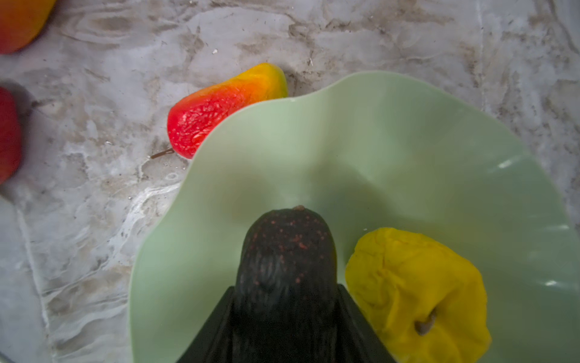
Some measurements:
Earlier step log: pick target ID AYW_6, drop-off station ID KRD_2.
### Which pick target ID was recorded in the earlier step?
The recorded pick target ID was AYW_6.

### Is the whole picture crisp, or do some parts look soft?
Some parts look soft, especially towards the edges of the picture.

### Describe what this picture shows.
A dark gripper holds a dark, speckled, rounded object over a pale green wavy-edged bowl with a wrinkled yellow fruit-like item in it, while red and yellow fruit-like items lie on a marbled surface nearby.

### How far is the point at x=417, y=121 located from the mint-green fruit bowl at pixel x=377, y=132?
0.019 metres

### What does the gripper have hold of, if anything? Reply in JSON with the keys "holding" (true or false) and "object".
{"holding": true, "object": "dark, speckled, rounded object"}

